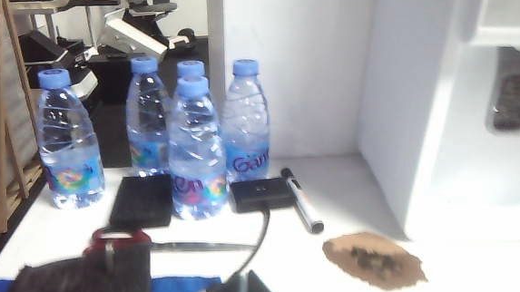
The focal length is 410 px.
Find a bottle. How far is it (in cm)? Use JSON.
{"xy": [66, 136], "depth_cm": 46.3}
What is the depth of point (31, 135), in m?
2.26
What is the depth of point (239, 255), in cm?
42.3
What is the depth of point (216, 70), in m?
0.55
